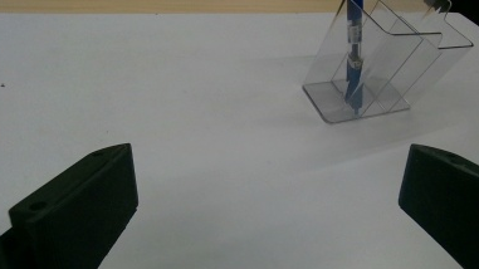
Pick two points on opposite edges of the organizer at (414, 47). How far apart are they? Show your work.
Actual span ≈ 13.2 cm
Opposite edges: (314, 61), (455, 61)
Apparent span = 455 - 314 = 141 px
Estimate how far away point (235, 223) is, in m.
0.195
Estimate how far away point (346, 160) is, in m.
0.253
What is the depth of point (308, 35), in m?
0.369
